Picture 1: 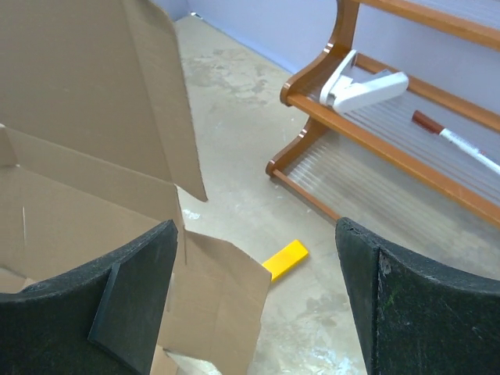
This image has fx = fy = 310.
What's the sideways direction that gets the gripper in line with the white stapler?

Right

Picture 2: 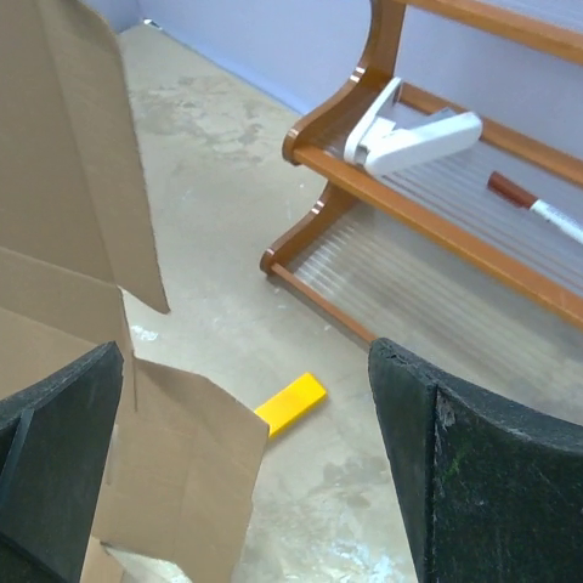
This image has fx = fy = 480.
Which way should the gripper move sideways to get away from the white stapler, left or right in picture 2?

Left

